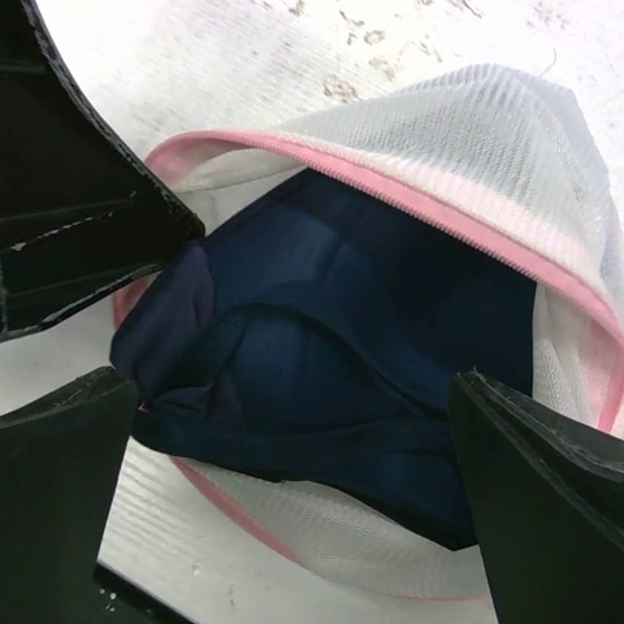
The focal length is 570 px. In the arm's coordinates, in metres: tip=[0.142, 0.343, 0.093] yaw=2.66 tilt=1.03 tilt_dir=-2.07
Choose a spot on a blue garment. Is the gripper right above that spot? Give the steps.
Blue garment: pixel (302, 332)
Going straight down, the gripper lands at: (287, 383)
Error right in the image ≈ 0.004 m
Error up in the image ≈ 0.016 m
Image right, in the arm's axes = (cos(yaw), sin(yaw)) = (cos(2.66), sin(2.66)) = (-0.886, 0.463)
Image up, in the arm's axes = (-sin(yaw), cos(yaw)) = (-0.463, -0.886)
Move = error right × image right + error up × image up = 0.004 × (-0.886, 0.463) + 0.016 × (-0.463, -0.886) = (-0.011, -0.012) m
Goal = tip + move = (0.142, 0.343) + (-0.011, -0.012) = (0.131, 0.331) m
Distance to move = √((-0.011)² + (-0.012)²) = 0.016 m
Lined up (within 0.02 m)? 0.016 < 0.02, so yes
